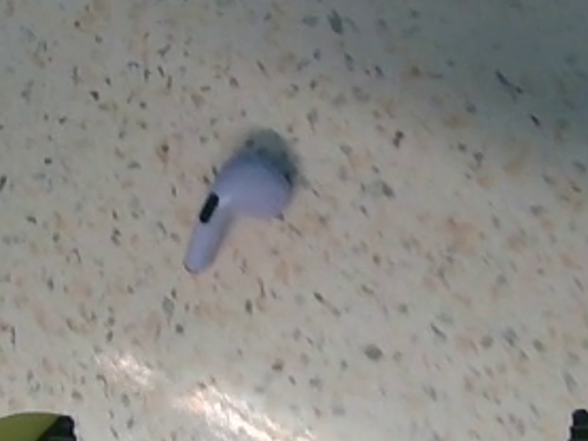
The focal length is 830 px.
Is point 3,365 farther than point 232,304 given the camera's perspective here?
Yes

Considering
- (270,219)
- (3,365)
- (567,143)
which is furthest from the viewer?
(3,365)

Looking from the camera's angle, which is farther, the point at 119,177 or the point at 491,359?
the point at 119,177

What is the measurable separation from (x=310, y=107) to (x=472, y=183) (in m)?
0.040

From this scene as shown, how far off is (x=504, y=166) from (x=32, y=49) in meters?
0.120

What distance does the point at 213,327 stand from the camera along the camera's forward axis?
0.201 metres

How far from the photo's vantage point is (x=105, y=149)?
0.205 metres

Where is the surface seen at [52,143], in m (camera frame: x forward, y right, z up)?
(0.209, -0.061, 0.020)

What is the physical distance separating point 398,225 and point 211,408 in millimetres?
64

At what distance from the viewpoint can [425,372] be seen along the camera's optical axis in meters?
0.186

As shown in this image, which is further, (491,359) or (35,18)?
(35,18)

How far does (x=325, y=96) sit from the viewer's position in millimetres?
186

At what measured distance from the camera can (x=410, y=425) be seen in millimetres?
189

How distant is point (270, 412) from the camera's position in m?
0.199

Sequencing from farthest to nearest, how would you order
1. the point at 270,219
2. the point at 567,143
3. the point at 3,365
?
the point at 3,365
the point at 270,219
the point at 567,143

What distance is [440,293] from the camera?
0.183 m

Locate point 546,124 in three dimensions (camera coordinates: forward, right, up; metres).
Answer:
(0.172, 0.053, 0.020)

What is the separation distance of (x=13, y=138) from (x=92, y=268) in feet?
0.129

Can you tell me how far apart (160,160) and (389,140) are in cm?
5.6

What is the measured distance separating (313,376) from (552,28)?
0.094 metres

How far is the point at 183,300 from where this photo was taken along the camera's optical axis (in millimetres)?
203

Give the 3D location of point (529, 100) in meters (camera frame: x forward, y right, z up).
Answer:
(0.172, 0.049, 0.025)

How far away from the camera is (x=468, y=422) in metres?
0.184
